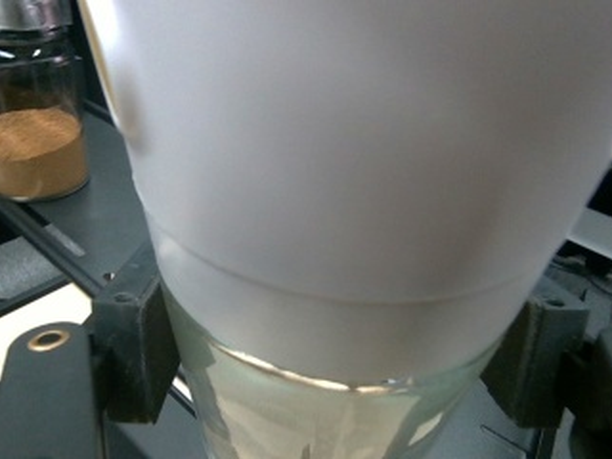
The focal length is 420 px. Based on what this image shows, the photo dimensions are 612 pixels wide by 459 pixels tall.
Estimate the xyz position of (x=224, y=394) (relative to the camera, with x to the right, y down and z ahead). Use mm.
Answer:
(-14, 29, 72)

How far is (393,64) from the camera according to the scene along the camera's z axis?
0.036 meters

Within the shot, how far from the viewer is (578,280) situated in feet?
5.970

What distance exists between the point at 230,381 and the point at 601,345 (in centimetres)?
6.1

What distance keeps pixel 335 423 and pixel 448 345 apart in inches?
0.89

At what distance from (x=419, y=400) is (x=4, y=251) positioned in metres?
1.679

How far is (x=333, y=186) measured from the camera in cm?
4.3

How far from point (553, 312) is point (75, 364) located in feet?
0.257

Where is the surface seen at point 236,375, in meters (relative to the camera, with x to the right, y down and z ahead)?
(-0.011, 0.024, 0.067)

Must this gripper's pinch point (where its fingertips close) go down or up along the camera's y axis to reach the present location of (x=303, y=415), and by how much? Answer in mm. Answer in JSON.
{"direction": "down", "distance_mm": 24}

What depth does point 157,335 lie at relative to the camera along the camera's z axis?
7.5cm

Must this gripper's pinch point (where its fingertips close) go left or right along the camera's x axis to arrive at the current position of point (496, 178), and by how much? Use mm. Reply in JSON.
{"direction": "right", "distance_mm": 18}

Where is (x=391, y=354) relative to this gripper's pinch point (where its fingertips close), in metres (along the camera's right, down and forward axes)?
(0.010, 0.011, -0.053)

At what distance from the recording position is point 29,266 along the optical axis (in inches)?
52.58

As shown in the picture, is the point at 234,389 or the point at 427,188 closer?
the point at 427,188

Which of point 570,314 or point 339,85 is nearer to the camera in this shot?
point 339,85

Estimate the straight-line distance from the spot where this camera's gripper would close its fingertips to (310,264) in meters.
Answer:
0.063

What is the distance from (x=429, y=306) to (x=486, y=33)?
0.033 meters

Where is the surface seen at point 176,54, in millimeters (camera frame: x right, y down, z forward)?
(-12, -17, 39)

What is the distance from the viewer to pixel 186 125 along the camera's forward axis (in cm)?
4.4

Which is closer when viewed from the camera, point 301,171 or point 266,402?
point 301,171

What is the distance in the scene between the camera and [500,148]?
4.1 cm

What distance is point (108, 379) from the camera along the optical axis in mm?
69

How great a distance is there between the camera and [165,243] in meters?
0.061
